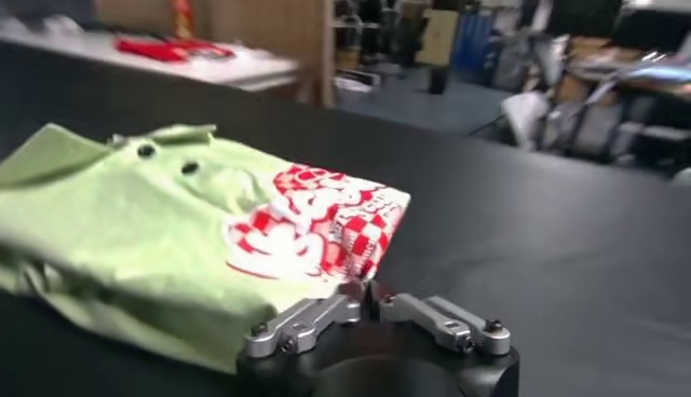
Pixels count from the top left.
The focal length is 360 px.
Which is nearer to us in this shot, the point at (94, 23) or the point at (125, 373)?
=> The point at (125, 373)
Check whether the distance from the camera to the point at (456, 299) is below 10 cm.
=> No
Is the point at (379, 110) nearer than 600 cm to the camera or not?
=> Yes
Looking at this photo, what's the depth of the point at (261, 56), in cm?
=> About 113.1 cm
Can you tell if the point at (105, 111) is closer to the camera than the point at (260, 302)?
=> No
